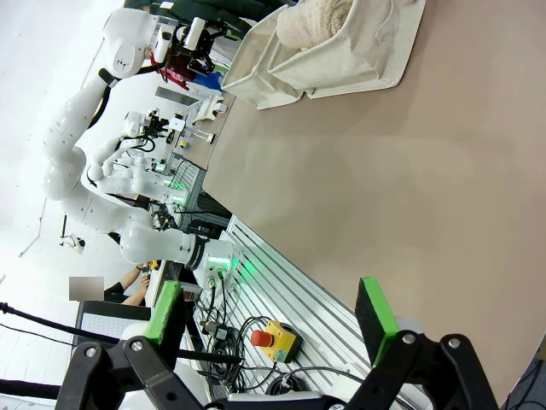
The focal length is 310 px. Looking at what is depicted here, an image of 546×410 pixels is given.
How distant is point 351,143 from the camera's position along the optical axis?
499 millimetres

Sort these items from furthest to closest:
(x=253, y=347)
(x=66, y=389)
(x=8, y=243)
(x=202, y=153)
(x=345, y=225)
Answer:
(x=8, y=243) → (x=202, y=153) → (x=253, y=347) → (x=345, y=225) → (x=66, y=389)

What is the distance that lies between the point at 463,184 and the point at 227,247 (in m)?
0.891

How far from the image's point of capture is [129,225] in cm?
90.0

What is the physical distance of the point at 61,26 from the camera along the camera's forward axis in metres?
3.502

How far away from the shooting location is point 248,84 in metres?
0.722

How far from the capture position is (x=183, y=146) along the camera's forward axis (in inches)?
105.71

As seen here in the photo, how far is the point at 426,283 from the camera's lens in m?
0.312

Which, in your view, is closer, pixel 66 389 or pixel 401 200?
pixel 66 389

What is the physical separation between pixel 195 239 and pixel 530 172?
97.3cm

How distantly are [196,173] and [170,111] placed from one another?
2809 mm

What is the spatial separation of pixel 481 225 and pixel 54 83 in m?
5.383

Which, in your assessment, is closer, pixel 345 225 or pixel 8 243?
pixel 345 225

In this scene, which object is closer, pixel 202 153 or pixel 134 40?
pixel 134 40

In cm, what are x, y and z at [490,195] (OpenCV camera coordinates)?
(23.0, -1.7, 27.1)

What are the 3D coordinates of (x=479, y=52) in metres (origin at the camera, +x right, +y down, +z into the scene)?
(0.276, -0.213, 0.311)

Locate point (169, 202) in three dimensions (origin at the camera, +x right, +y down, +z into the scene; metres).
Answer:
(-0.724, -0.058, 2.076)

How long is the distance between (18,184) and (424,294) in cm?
541.6

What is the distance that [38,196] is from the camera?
3882 millimetres

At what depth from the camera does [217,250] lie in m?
1.070

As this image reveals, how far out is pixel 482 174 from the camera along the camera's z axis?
0.285m

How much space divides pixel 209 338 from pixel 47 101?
15.641 feet

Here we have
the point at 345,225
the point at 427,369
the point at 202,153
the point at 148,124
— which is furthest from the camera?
the point at 202,153
